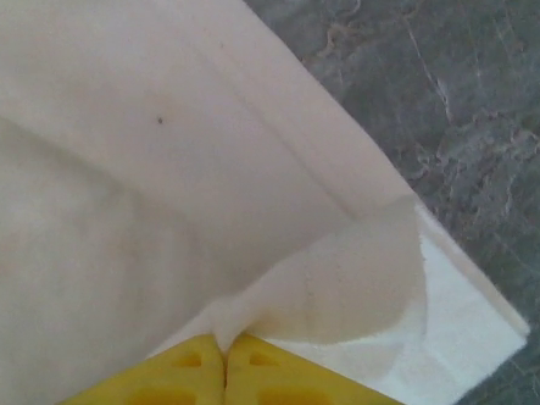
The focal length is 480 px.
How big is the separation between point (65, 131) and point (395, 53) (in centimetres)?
9.8

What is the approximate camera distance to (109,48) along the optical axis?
0.127 m

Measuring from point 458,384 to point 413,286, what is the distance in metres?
0.047

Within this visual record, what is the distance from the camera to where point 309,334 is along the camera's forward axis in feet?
0.433

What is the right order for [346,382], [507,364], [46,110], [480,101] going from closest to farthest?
[346,382] < [46,110] < [480,101] < [507,364]

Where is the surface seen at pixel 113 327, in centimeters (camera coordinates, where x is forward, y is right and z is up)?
(14.4, -4.8, -3.8)

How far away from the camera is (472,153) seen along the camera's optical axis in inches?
5.95

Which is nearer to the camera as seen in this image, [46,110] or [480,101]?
[46,110]

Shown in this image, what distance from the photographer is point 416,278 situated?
0.145 meters

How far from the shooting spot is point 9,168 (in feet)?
0.426

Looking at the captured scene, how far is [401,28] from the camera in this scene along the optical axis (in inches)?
5.47

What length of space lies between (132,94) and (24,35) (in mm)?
33

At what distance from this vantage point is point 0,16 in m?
0.121

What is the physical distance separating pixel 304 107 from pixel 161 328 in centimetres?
7.9

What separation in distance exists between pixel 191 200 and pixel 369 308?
6.0 cm

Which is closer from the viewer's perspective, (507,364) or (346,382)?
(346,382)

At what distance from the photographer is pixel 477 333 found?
164 mm

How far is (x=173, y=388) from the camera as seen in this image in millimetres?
71

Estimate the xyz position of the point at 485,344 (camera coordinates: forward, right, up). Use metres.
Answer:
(0.166, 0.071, -0.047)

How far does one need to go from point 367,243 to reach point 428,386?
0.057 m

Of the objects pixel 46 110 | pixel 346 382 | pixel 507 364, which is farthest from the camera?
pixel 507 364

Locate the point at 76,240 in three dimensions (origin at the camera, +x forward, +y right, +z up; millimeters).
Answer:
(138, -58, -11)

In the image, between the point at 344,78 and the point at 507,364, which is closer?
the point at 344,78
